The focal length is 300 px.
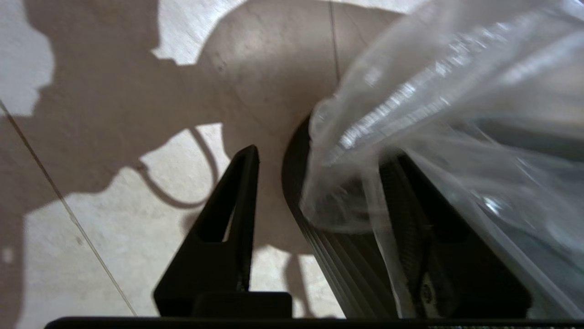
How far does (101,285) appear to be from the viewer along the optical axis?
34.4cm

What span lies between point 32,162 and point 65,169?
1.03 inches

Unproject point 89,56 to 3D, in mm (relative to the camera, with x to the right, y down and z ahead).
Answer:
(-179, -102, 268)

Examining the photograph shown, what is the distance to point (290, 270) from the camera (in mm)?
436

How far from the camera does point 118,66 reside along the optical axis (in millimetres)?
279

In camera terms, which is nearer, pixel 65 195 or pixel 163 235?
pixel 65 195

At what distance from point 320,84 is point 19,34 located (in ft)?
0.911

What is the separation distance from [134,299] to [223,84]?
28.2 centimetres

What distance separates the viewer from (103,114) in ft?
0.944

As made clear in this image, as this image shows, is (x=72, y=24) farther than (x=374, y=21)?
No

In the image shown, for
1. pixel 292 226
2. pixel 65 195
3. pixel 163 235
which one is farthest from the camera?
pixel 292 226

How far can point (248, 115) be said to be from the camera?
336 mm

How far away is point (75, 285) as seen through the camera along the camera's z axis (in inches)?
13.15

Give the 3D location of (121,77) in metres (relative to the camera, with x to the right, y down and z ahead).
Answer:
(-0.158, -0.087, 0.282)

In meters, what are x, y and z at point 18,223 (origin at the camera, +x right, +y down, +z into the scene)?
(-0.264, 0.053, 0.294)

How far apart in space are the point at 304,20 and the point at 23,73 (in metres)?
0.263

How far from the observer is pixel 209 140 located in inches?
13.02

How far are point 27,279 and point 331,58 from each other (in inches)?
15.93

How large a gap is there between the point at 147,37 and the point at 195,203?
180 mm

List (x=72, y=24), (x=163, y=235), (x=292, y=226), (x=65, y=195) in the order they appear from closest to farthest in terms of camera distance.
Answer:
(x=72, y=24) → (x=65, y=195) → (x=163, y=235) → (x=292, y=226)

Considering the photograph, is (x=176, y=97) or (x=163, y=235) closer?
(x=176, y=97)

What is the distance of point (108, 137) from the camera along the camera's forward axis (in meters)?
0.296

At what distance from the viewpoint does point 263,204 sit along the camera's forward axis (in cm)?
38.2
